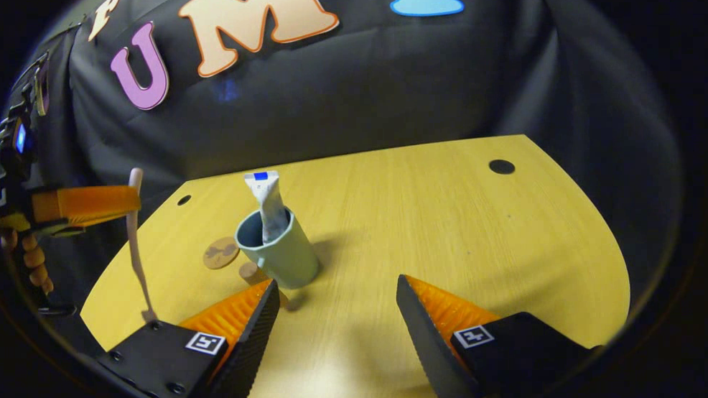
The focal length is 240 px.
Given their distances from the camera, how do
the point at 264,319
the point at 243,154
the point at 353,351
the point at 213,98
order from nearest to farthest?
1. the point at 264,319
2. the point at 353,351
3. the point at 213,98
4. the point at 243,154

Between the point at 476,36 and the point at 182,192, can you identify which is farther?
the point at 182,192

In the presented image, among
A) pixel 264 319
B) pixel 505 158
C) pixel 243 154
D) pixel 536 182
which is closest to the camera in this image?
pixel 264 319

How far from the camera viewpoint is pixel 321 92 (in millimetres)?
462

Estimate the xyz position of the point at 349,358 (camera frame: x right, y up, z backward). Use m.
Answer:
(-0.001, -0.188, -0.186)

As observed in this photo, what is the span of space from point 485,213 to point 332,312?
26.1 cm

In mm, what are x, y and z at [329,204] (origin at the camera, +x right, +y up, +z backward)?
(-45, -12, -423)

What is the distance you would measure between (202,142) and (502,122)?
82.3 centimetres

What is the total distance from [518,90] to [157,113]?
0.970 m

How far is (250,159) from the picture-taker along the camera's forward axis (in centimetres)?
59.7

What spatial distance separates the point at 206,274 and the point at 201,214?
0.770ft

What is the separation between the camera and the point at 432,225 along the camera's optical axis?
0.321 meters

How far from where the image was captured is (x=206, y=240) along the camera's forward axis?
39.4 cm

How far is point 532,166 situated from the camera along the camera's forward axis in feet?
1.169

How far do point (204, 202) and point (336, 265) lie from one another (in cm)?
45.6

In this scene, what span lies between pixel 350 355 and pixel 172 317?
0.951 feet

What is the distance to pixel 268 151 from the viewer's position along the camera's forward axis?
0.579 meters

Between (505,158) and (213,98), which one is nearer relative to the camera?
(505,158)

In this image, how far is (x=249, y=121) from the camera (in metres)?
0.515

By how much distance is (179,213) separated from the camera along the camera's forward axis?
511mm

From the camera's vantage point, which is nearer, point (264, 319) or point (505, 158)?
point (264, 319)

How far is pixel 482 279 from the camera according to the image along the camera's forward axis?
0.227m

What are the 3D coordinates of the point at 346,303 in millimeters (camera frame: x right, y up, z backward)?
(-7, -140, -248)
